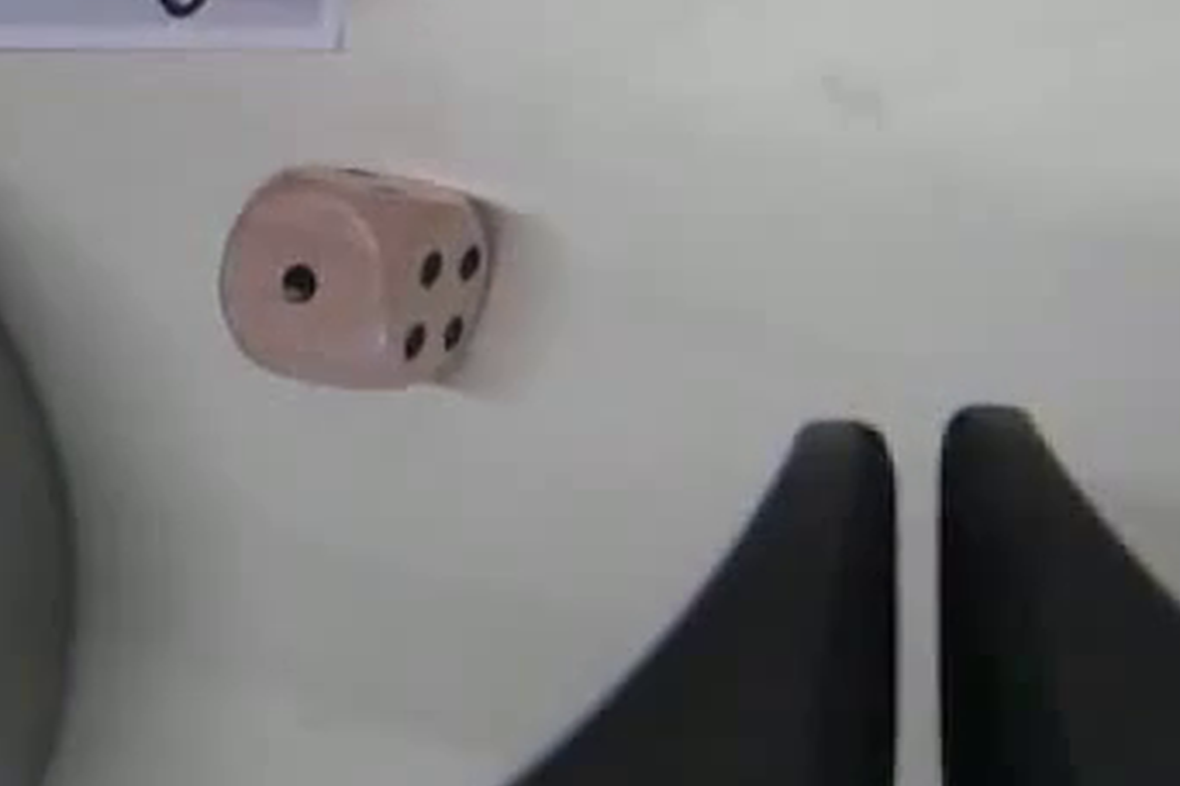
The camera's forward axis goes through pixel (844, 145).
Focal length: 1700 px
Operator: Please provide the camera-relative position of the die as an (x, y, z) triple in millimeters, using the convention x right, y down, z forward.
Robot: (-70, 18, 244)
